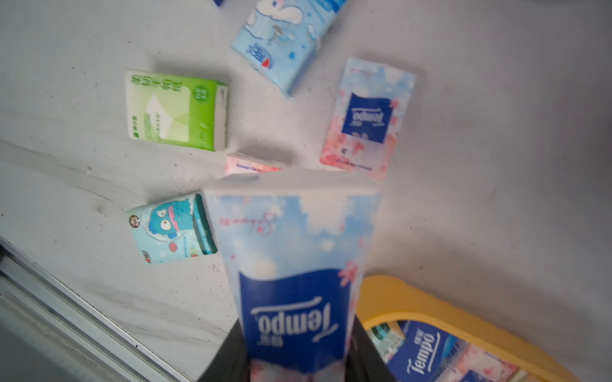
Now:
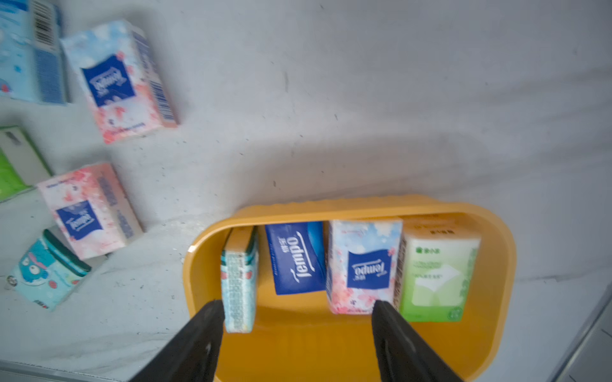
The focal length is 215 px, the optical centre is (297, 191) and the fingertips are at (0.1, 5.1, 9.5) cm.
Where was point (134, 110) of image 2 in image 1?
[371, 153]
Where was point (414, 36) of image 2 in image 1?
out of view
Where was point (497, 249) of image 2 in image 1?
out of view
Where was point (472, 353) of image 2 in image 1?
out of view
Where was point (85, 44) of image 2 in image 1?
[371, 76]
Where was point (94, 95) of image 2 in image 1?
[346, 121]
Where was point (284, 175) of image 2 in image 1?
[434, 266]
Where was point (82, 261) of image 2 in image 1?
[214, 241]
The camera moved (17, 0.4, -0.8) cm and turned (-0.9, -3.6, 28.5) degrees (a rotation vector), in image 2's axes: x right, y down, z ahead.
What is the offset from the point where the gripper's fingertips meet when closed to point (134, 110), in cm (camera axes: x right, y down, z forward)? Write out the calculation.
Match in image 1: (371, 153)
Lens distortion: small
With the camera's turn undone = (371, 153) rotated by (0.9, 3.6, -28.5) degrees = (357, 114)
Shift in x = 357 − 134 = 223 px
Pixels from centre = 357 − 297 = 60 px
Depth = (focal length × move right − pixels from centre × move ahead) ÷ shift = (215 × 17 − 60 × (-0.8)) ÷ 223 = (3655 − (-48)) ÷ 223 = 3703 ÷ 223 = 16.6 cm
Right of the camera ≈ -12.7 cm
Down from the camera ≈ -5.8 cm
Offset = (right, down, depth) − fingertips = (-12.7, -5.8, 16.6) − (0.1, 5.1, 9.5) = (-12.8, -10.9, 7.1) cm
If I closed now, would that point be between the fingertips? no
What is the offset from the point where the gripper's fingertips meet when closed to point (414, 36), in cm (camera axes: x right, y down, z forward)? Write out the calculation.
Match in image 1: out of view, so can't triangulate
Depth by eye ≈ 17.4 cm
Right of the camera ≈ 9.5 cm
Down from the camera ≈ -11.7 cm
Offset = (right, down, depth) − fingertips = (9.5, -11.7, 17.4) − (0.1, 5.1, 9.5) = (9.4, -16.8, 7.9) cm
If I closed now, would that point be between the fingertips? no
